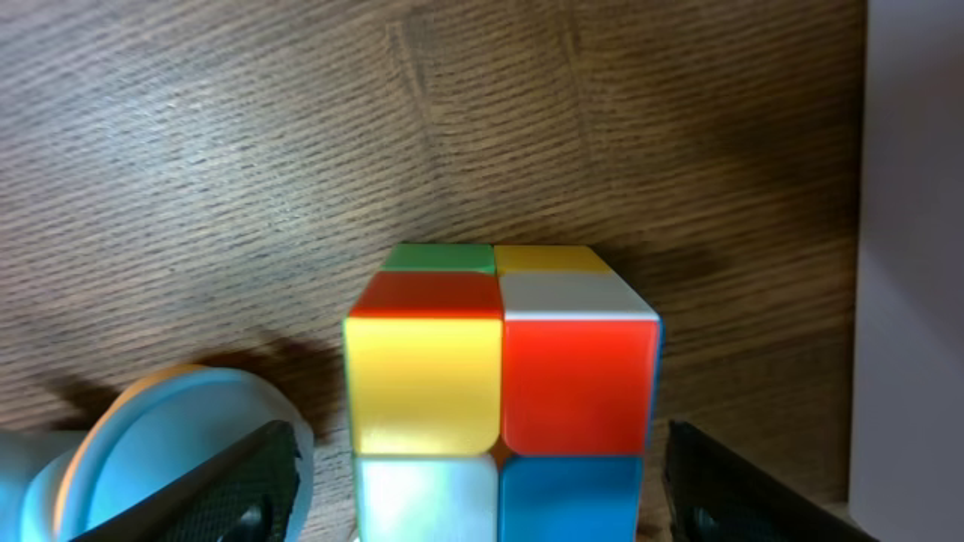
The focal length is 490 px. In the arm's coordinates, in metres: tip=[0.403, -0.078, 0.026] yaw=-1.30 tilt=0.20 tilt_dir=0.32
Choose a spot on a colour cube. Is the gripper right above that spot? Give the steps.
Colour cube: at (503, 336)
Going straight down, the gripper lands at: (477, 444)
Error right in the picture ≈ 0.004 m
Error up in the picture ≈ 0.028 m
Picture right, in the arm's axes = (cos(yaw), sin(yaw)) = (cos(-1.30), sin(-1.30)) = (0.267, -0.964)
Picture up, in the arm's axes = (-sin(yaw), cos(yaw)) = (0.964, 0.267)
Move = error right × picture right + error up × picture up = 0.004 × (0.267, -0.964) + 0.028 × (0.964, 0.267) = (0.028, 0.004) m
Goal = tip + move = (0.403, -0.078) + (0.028, 0.004) = (0.431, -0.074) m
Length of the move = √(0.028² + 0.004²) = 0.028 m
Lined up (within 0.02 m)? 0.028 ≥ 0.02, so no
